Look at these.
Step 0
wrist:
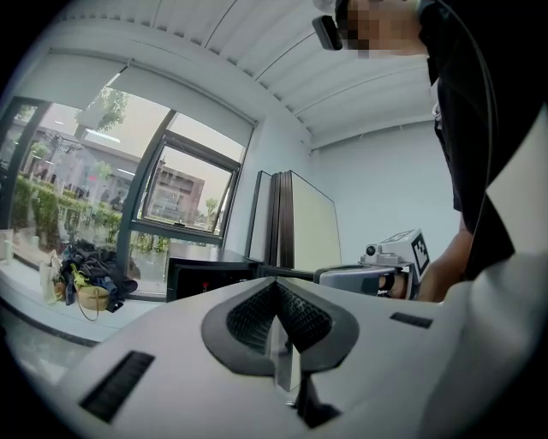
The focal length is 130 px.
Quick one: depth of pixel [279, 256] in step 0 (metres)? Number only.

0.93

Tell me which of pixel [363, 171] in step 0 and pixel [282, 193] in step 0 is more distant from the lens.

pixel [363, 171] in step 0

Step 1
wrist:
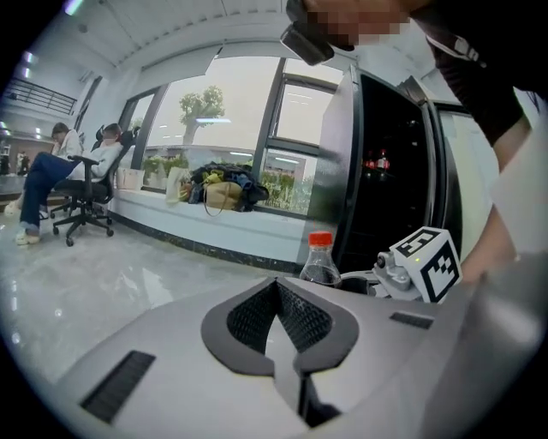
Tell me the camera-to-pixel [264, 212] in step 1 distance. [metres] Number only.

1.18

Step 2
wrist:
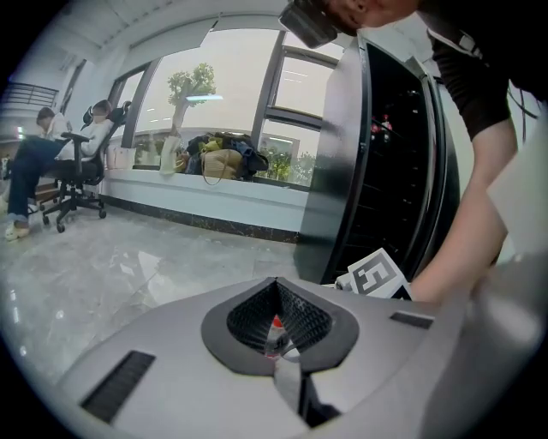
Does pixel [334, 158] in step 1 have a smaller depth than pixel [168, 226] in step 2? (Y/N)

Y

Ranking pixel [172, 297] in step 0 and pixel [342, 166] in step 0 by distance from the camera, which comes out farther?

pixel [342, 166] in step 0

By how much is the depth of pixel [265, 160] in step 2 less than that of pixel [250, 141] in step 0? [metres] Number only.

0.41

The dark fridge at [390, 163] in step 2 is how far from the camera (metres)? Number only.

0.44

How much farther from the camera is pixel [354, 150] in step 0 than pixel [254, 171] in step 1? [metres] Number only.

0.38

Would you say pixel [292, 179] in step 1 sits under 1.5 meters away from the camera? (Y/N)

Y

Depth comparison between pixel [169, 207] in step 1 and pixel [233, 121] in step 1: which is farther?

pixel [233, 121] in step 1

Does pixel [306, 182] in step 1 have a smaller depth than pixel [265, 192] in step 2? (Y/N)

N

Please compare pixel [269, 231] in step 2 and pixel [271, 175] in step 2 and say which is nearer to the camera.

pixel [269, 231] in step 2

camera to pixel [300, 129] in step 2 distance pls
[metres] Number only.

1.05

